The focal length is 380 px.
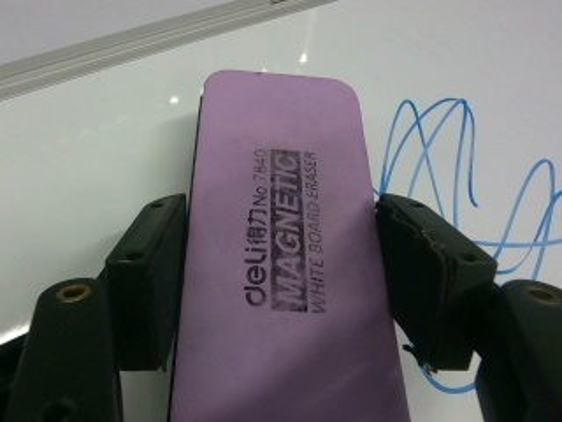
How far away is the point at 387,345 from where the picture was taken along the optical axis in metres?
0.081

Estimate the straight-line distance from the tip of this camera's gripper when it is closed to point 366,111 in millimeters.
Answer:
78

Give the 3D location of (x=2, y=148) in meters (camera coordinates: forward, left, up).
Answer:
(0.125, 0.099, 0.022)

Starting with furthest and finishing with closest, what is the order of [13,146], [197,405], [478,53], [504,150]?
[478,53] > [504,150] > [13,146] > [197,405]

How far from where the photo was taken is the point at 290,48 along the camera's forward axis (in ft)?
0.569

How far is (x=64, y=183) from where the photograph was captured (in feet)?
0.404

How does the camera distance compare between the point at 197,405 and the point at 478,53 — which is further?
the point at 478,53

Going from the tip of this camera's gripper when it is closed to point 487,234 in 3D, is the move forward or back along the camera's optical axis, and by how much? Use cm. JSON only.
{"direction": "forward", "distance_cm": 3.0}

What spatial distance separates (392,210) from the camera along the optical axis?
8.9 cm

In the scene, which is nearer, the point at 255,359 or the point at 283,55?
the point at 255,359

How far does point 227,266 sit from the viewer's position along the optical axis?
8.3cm

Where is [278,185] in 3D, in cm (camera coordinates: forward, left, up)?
(9.3, 0.1, 0.6)

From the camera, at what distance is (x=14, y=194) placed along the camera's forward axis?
118 mm

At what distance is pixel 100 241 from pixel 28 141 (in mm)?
50

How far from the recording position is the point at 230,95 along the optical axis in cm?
10.3

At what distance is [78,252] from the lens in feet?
0.372

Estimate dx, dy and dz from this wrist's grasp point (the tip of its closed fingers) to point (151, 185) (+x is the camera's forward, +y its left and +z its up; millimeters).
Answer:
(16, 45, 15)

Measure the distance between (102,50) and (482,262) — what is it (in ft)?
0.523

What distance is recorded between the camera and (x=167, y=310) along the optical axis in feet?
0.243

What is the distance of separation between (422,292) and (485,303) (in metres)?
0.010

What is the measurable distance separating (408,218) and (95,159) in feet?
0.347

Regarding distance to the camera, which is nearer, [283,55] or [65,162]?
[65,162]

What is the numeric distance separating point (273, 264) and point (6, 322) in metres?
0.080

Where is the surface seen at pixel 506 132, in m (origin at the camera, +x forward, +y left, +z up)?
(0.170, -0.095, 0.033)

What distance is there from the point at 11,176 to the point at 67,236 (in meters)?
0.032

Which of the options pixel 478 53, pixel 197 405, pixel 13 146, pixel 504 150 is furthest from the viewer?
pixel 478 53

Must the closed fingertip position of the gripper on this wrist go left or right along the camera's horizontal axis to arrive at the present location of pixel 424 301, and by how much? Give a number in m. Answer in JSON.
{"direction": "right", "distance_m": 0.028}
